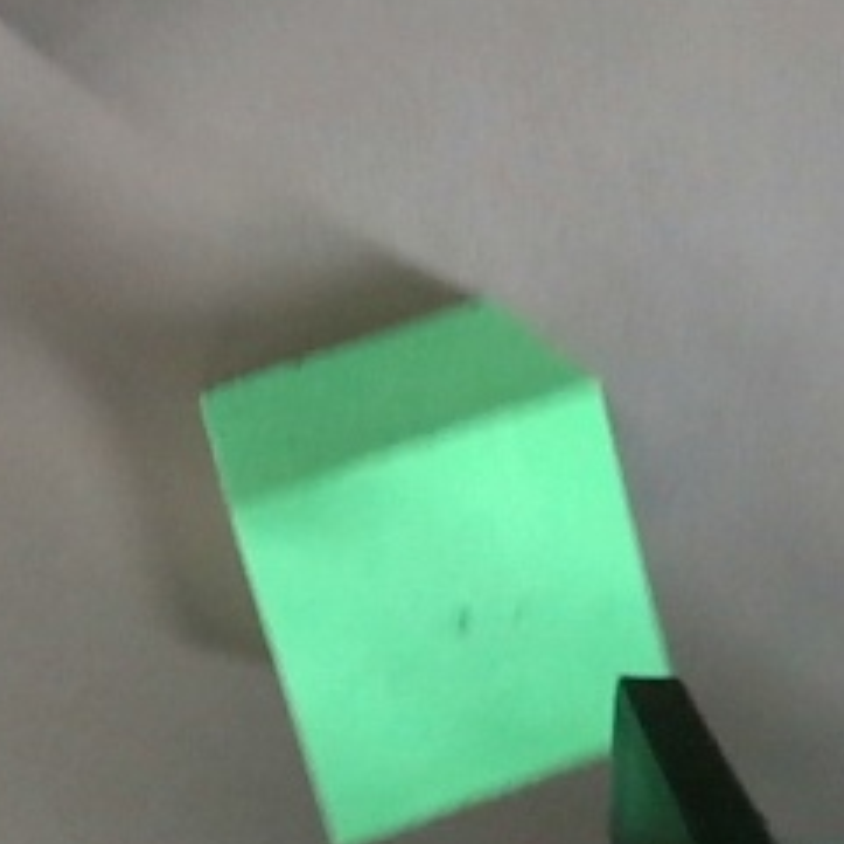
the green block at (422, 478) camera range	20.4 cm
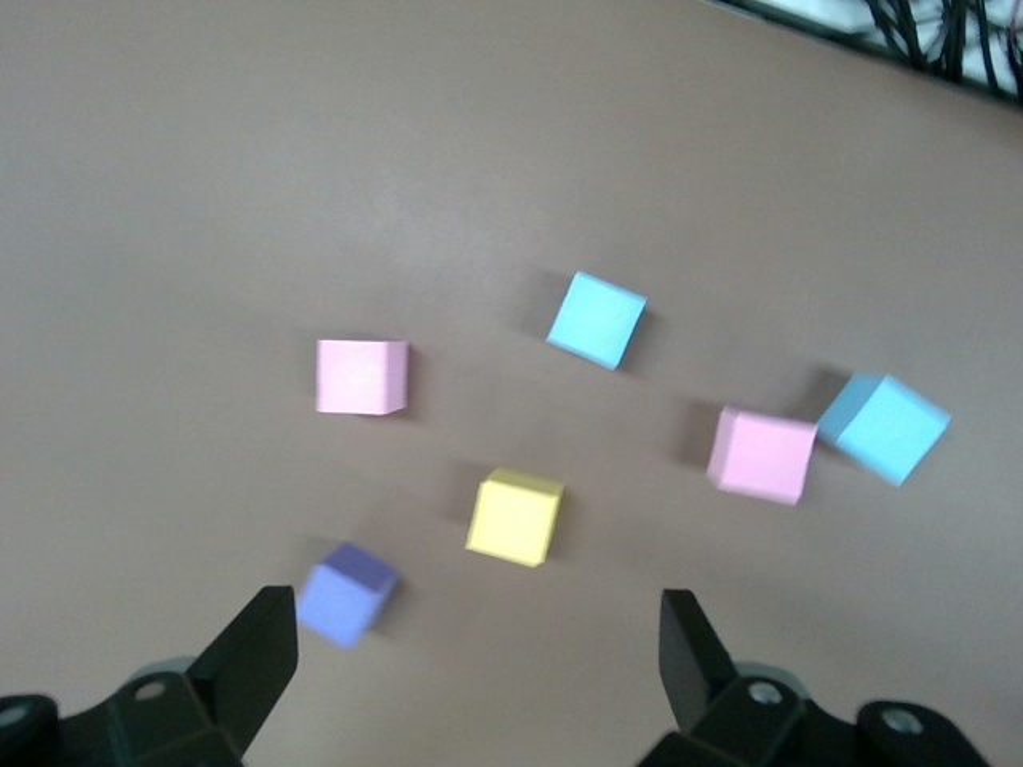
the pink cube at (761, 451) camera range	49.1 cm
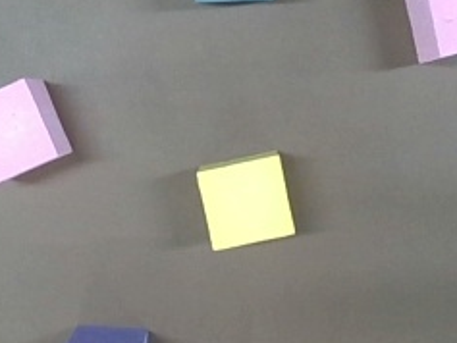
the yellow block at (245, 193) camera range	54.9 cm
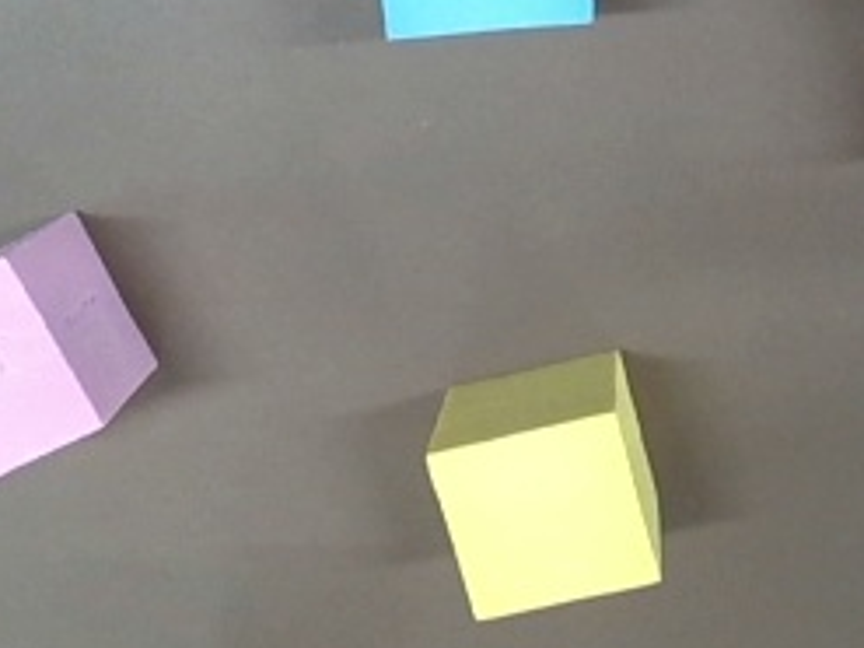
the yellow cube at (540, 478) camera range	42.5 cm
